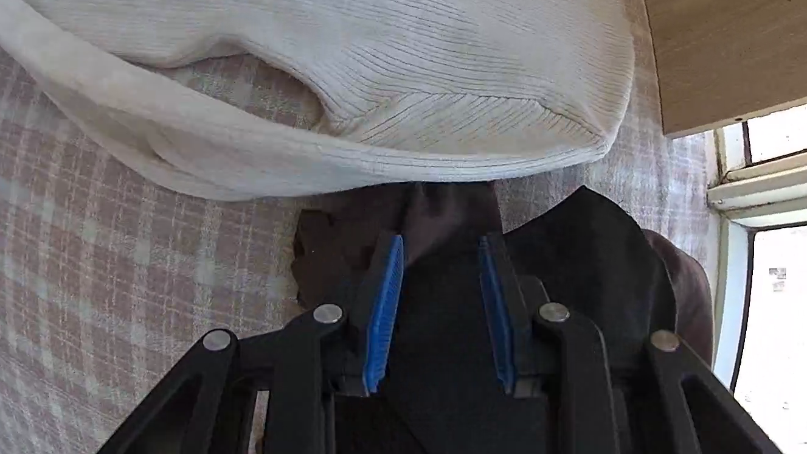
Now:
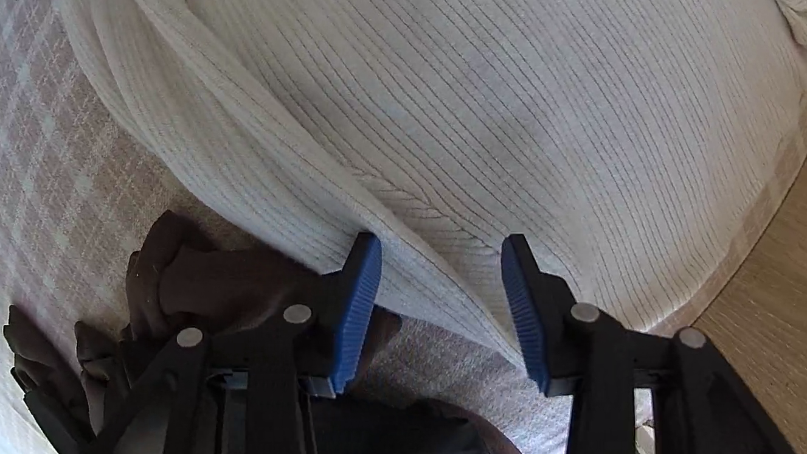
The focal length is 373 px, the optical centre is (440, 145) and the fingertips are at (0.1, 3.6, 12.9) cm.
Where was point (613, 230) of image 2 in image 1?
[555, 54]
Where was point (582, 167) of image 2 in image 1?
[507, 33]
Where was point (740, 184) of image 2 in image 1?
out of view
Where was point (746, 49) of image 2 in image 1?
out of view
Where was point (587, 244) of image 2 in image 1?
[549, 68]
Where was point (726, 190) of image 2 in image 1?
[600, 6]
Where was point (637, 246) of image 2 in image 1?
[575, 59]
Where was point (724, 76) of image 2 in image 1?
out of view
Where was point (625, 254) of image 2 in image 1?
[574, 66]
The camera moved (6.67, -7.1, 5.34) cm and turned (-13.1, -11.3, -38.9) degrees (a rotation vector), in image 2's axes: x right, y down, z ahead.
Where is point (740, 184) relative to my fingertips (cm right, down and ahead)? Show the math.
In image 1: out of view, so can't triangulate
Depth by eye: about 15.1 cm
Right of the camera: about 16.1 cm
Down from the camera: about 2.1 cm
From the fingertips = (right, down, depth) - fingertips = (16.1, 2.1, 15.1) - (0.1, 3.6, 12.9) = (16.0, -1.5, 2.2) cm
Between the fingers? no
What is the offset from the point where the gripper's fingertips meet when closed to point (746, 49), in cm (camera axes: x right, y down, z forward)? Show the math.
In image 1: out of view, so can't triangulate
Depth by eye: about 14.1 cm
Right of the camera: about 16.1 cm
Down from the camera: about -5.0 cm
From the fingertips = (right, down, depth) - fingertips = (16.1, -5.0, 14.1) - (0.1, 3.6, 12.9) = (16.0, -8.6, 1.2) cm
Between the fingers? no
